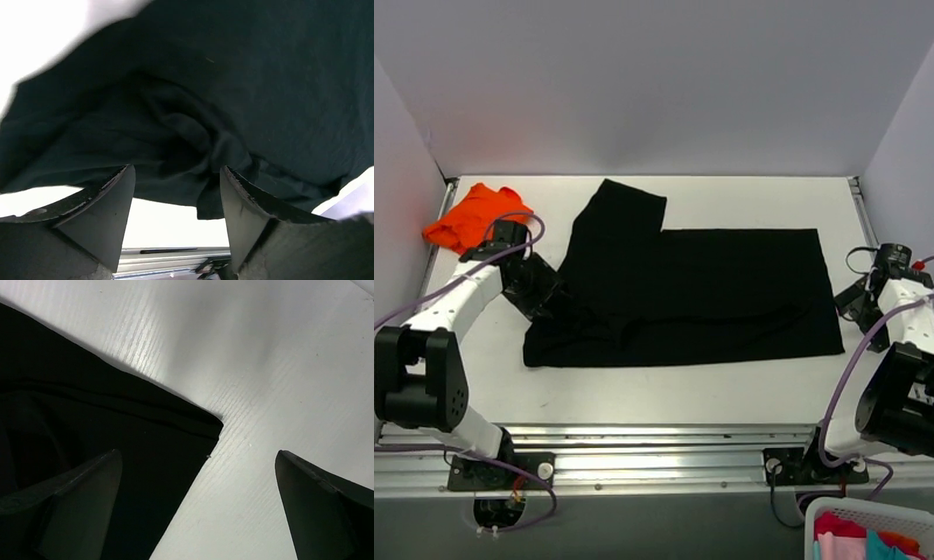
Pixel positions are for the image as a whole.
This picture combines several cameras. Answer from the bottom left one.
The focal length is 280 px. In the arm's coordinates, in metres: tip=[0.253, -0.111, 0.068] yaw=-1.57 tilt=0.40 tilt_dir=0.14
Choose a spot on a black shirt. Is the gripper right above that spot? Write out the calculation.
Black shirt: at (60, 411)
Where the gripper would land: (199, 402)
Gap right in the picture ≈ -0.108 m
Gap up in the picture ≈ -0.009 m
Picture right, in the arm's axes = (cos(yaw), sin(yaw)) = (cos(-1.57), sin(-1.57)) = (0.001, -1.000)
Picture up, in the arm's axes = (-sin(yaw), cos(yaw)) = (1.000, 0.001)
Move = gap right * picture right + gap up * picture up = -0.108 * (0.001, -1.000) + (-0.009) * (1.000, 0.001) = (-0.009, 0.108) m
New position = tip + move = (0.253, -0.111) + (-0.009, 0.108) = (0.244, -0.003) m
Length of the move = sqrt((-0.009)^2 + 0.108^2) = 0.108 m
Lined up (within 0.02 m)? 0.108 >= 0.02, so no
